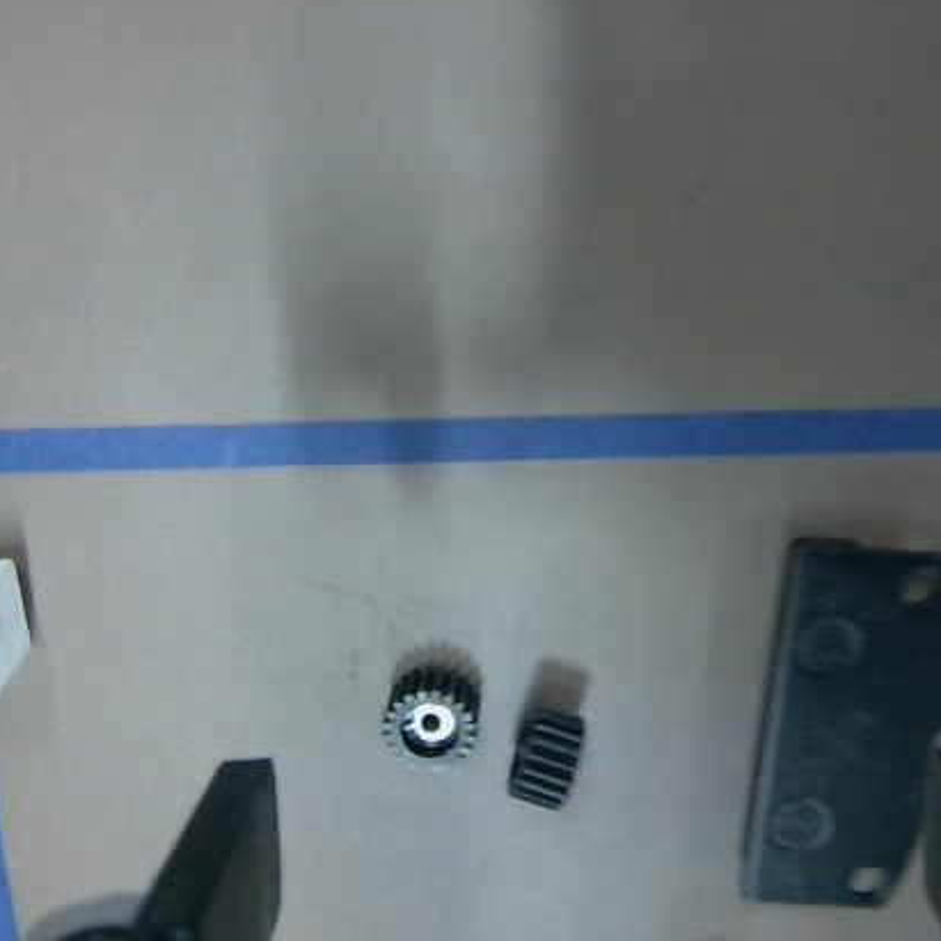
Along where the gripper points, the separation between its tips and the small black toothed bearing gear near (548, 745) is 3.0 inches.
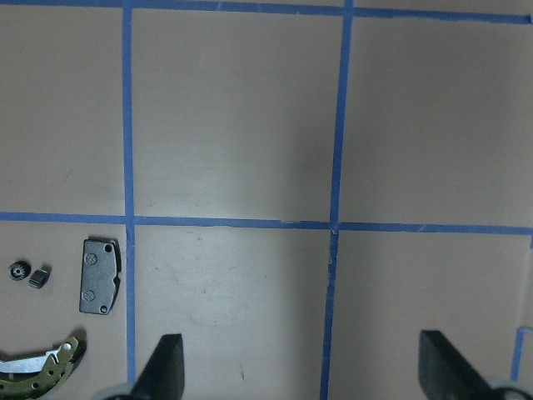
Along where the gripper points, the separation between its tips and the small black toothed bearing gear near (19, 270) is 11.0 inches.
